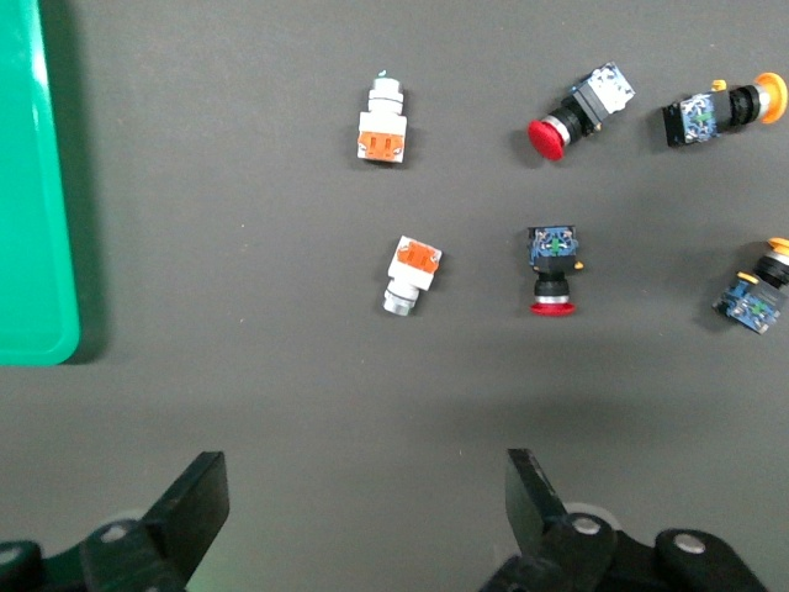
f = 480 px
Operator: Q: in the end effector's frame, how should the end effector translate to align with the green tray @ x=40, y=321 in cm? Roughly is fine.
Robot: Left 32 cm / up 2 cm.
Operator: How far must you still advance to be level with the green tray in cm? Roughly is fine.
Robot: About 28 cm.
